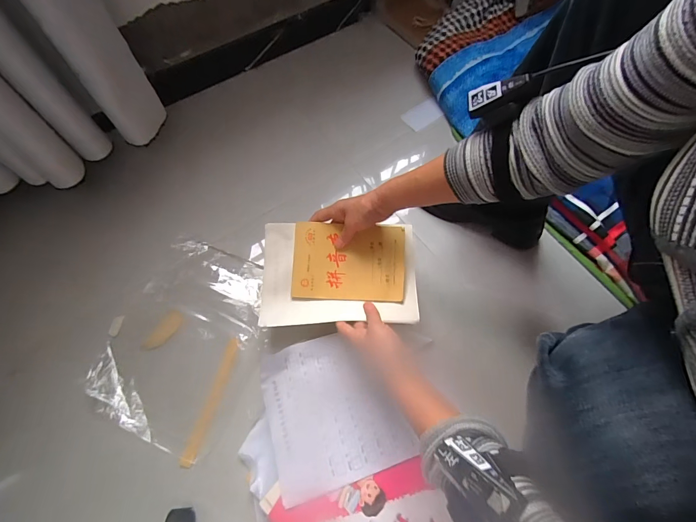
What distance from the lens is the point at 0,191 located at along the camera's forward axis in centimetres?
62.4

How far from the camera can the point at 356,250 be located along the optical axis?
1.937 ft

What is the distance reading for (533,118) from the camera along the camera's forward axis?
347 mm

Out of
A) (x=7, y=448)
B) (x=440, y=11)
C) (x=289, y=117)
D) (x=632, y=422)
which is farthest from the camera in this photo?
(x=440, y=11)

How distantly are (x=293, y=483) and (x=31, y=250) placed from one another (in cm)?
64.7

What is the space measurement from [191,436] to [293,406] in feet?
0.553

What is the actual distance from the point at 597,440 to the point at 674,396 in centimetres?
6.5

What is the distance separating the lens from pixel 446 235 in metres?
0.703

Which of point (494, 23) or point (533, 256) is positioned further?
point (494, 23)

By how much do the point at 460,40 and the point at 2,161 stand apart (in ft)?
3.081

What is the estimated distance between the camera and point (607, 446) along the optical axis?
225mm

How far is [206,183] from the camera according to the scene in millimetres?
760

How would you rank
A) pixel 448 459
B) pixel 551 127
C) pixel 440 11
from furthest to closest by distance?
1. pixel 440 11
2. pixel 551 127
3. pixel 448 459

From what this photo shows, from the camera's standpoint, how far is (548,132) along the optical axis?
0.329 metres

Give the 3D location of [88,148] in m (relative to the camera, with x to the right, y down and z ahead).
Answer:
(-0.474, -0.206, 0.643)

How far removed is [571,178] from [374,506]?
46.9 cm

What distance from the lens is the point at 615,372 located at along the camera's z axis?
0.874 ft

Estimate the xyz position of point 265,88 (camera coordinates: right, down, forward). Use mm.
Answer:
(-200, -421, 857)

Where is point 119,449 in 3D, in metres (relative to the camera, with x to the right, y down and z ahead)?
(-0.339, 0.280, 0.521)

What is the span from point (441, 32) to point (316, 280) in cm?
69.5

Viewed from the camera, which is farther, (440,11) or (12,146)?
(440,11)

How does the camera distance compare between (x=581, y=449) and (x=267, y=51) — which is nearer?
(x=581, y=449)

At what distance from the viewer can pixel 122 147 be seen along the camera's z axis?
2.275 ft
